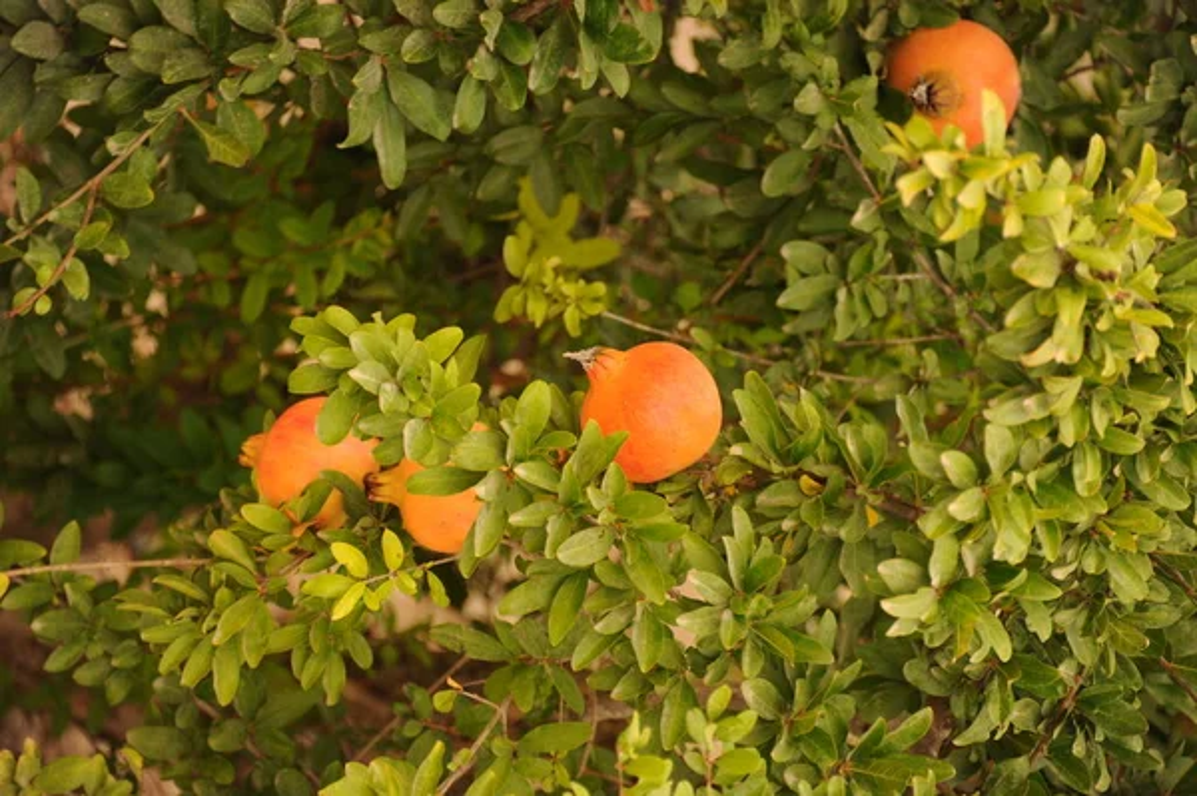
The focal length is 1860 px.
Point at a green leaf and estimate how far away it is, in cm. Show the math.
Location: (390, 144)
Edges: (386, 98), (394, 188)
Size in pixels = sqrt((394 - 386)**2 + (188 - 98)**2) = 90 px
Real size ~ 4.6 cm
Depth = focal length * real size / size in pixels = 1860 * 4.6 / 90 = 95.1 cm
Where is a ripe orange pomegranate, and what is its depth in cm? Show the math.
Location: (653, 405)
Edges: (597, 350), (701, 457)
Size in pixels = sqrt((701 - 597)**2 + (457 - 350)**2) = 149 px
Real size ~ 7.2 cm
Depth = focal length * real size / size in pixels = 1860 * 7.2 / 149 = 89.9 cm
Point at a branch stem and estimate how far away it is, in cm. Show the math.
Location: (683, 338)
Edges: (601, 316), (775, 364)
Size in pixels = sqrt((775 - 601)**2 + (364 - 316)**2) = 180 px
Real size ~ 10.2 cm
Depth = focal length * real size / size in pixels = 1860 * 10.2 / 180 = 105.4 cm
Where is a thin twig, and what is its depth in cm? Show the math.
Location: (914, 248)
Edges: (834, 128), (988, 332)
Size in pixels = sqrt((988 - 834)**2 + (332 - 128)**2) = 256 px
Real size ~ 13.8 cm
Depth = focal length * real size / size in pixels = 1860 * 13.8 / 256 = 100.3 cm
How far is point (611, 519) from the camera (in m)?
0.821
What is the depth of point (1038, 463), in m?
0.832
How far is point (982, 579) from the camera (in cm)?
83.3
